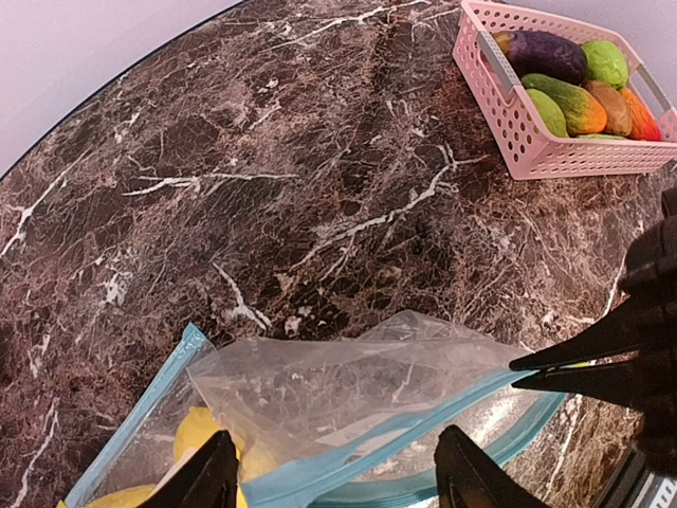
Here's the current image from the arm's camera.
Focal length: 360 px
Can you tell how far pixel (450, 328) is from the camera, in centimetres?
Roughly 27.8 centimetres.
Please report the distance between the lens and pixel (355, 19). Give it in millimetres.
Depth: 411 millimetres.
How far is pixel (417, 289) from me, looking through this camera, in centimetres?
Looks like 28.8 centimetres.
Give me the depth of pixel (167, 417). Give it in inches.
That's 9.6 inches.
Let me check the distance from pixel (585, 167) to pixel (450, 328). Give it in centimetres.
I get 23.4 centimetres.
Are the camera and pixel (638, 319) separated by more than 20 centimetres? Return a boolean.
false
